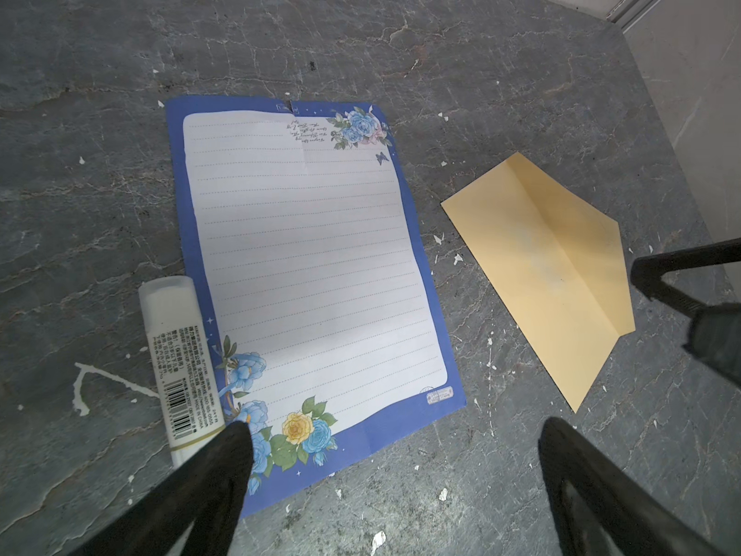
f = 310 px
Operator: If a wipe transition reveals the image starting from the left edge, is the gripper revealed after or before the long plain tan paper envelope?
Robot: Before.
Operator: Where would the long plain tan paper envelope land, top or bottom, once the image is given a quarter-turn clockwise?
Robot: Bottom.
